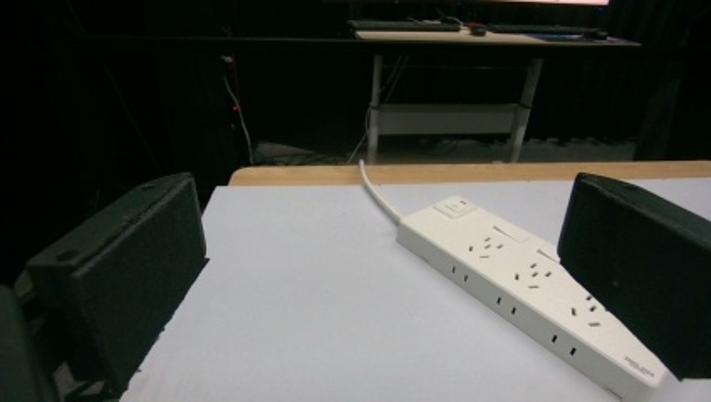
Is the spot at (609, 69) nearer the camera than the spot at (267, 25), or is it the reverse? Answer in JSON.
Answer: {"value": "spot at (267, 25)"}
What's the range from the camera to the white power strip at (525, 290) in cm? Answer in JSON.
Answer: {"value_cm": 27}
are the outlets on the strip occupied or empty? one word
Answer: Empty
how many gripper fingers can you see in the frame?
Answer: Two gripper fingers are visible, one on each side.
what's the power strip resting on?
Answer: It's lying on the white surface covering the near table.
What's the z-distance of the spot at (617, 362) from the camera in cm? Answer in JSON.
Answer: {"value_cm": 22}
